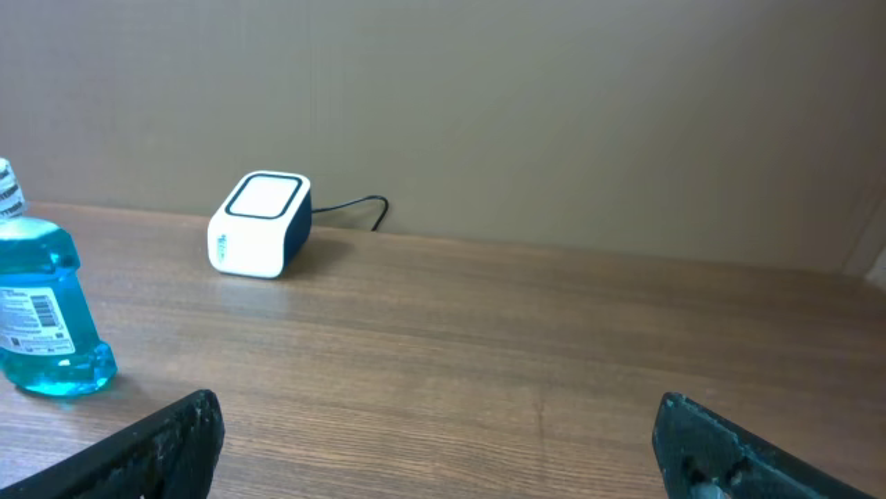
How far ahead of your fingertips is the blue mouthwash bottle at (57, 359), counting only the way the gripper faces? Something like 18 centimetres.
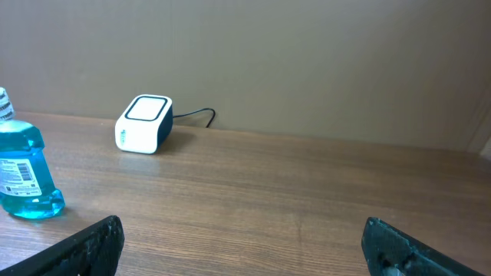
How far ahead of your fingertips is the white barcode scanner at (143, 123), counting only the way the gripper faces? Something like 39 centimetres.
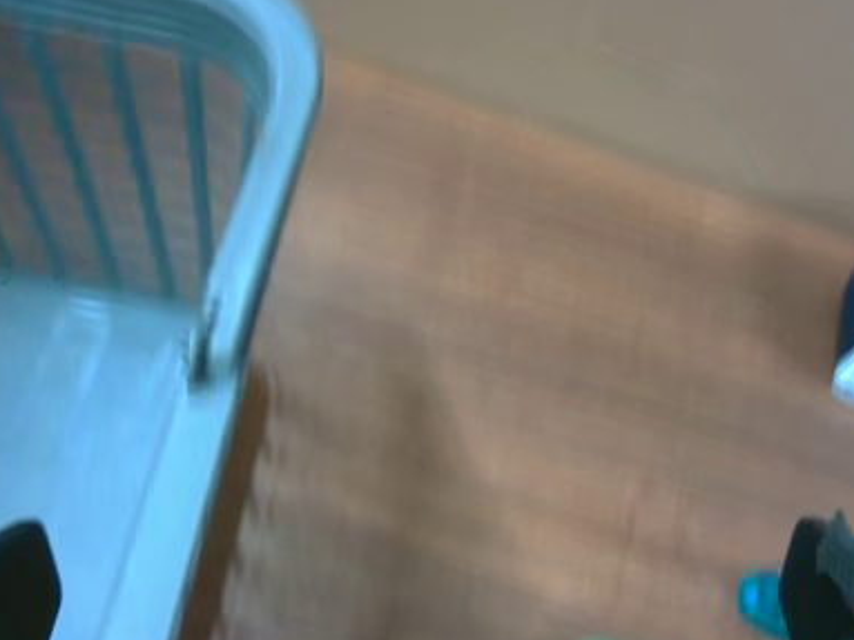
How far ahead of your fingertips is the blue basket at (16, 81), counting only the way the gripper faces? Something like 28 centimetres.
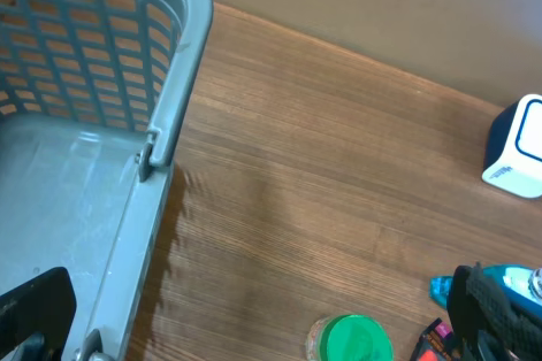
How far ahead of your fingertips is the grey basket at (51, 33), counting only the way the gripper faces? Something like 28 centimetres.
